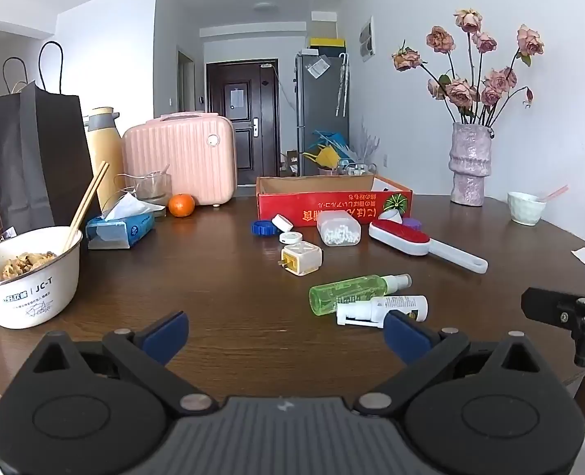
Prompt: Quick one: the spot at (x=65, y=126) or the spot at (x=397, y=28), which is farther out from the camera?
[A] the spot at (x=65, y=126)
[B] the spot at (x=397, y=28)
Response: [B] the spot at (x=397, y=28)

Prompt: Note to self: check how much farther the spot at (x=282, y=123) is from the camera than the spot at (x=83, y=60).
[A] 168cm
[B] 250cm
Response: [B] 250cm

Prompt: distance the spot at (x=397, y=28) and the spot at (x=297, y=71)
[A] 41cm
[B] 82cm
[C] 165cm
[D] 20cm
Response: [C] 165cm

